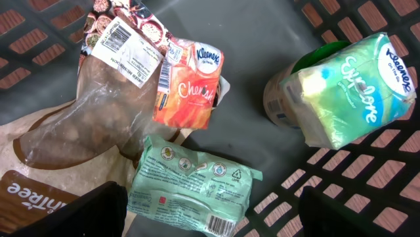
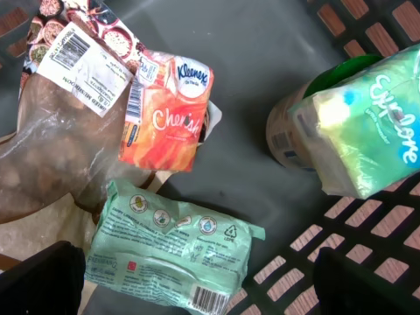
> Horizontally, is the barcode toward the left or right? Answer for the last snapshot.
Left.
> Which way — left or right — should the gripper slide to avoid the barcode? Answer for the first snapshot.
Right.
